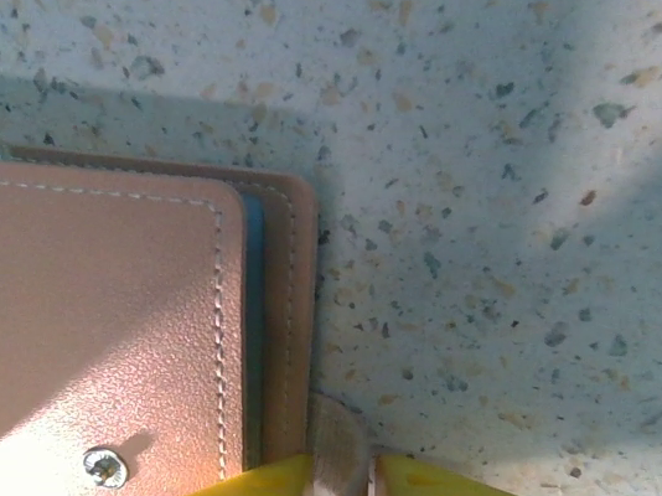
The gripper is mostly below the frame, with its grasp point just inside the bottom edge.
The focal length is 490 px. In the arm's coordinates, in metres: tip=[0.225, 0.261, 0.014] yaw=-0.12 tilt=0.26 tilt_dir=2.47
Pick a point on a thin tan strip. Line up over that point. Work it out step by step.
Thin tan strip: pixel (337, 443)
Going straight down, the gripper lands at: (343, 479)
Error right in the picture ~ -0.002 m
Error up in the picture ~ 0.006 m
Picture right, in the arm's axes = (cos(yaw), sin(yaw)) = (cos(-0.12), sin(-0.12)) = (0.993, -0.120)
Picture up, in the arm's axes = (-sin(yaw), cos(yaw)) = (0.120, 0.993)
Move = error right * picture right + error up * picture up = -0.002 * (0.993, -0.120) + 0.006 * (0.120, 0.993) = (-0.001, 0.006) m
New position = tip + move = (0.225, 0.261) + (-0.001, 0.006) = (0.224, 0.267) m
Distance to move = sqrt((-0.001)**2 + 0.006**2) = 0.006 m
Lined up before the move (within 0.02 m)? 0.006 < 0.02, so yes
